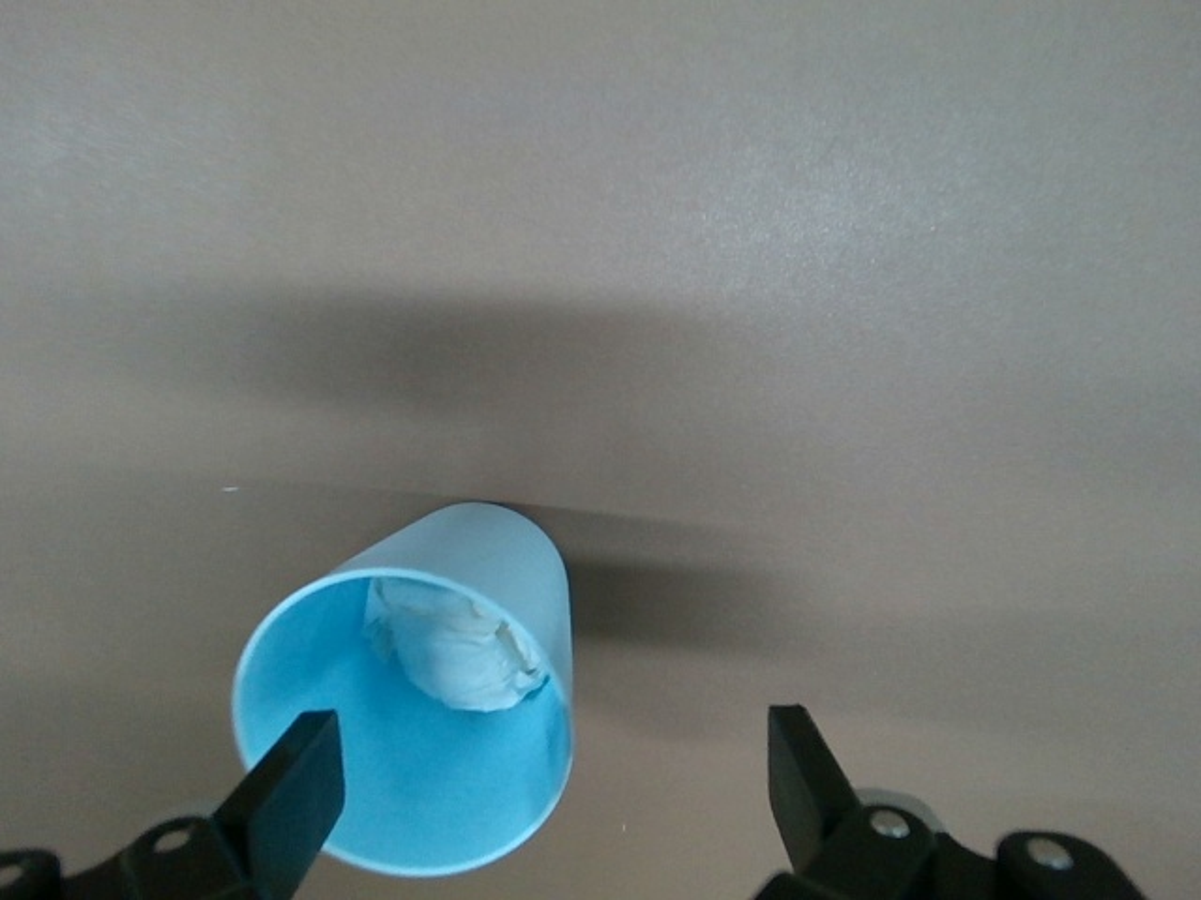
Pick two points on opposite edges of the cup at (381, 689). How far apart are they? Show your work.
Physical size ≈ 7.7 cm
Endpoints: (233, 689), (571, 689)
Apparent size = 571 − 233 = 338 px
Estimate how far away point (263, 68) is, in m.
0.206
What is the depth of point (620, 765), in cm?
25.2
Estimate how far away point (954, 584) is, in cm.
22.8
